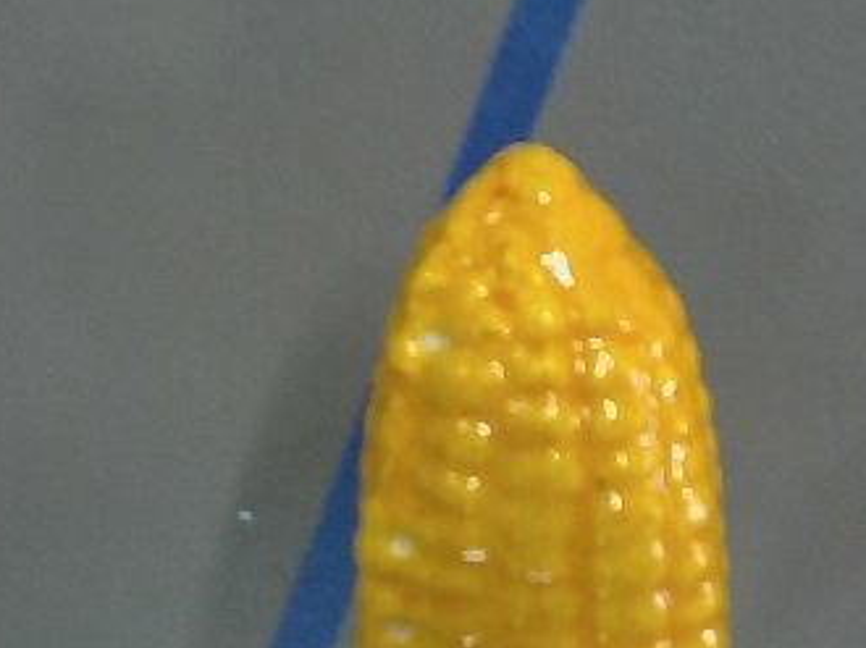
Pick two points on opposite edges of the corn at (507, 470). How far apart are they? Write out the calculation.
Physical size ≈ 3.9 cm
Edges: (363, 470), (717, 470)
Size in pixels = 717 - 363 = 354 px
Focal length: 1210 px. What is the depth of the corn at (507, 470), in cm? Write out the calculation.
Distance from the camera = focal length × physical size / size in pixels = 1210 × 3.9 / 354 = 13.3 cm
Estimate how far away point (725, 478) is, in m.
0.20
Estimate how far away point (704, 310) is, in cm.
19.6
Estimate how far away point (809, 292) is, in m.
0.20
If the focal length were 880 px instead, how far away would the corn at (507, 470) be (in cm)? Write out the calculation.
Distance from the camera = focal length × physical size / size in pixels = 880 × 3.9 / 354 = 9.7 cm
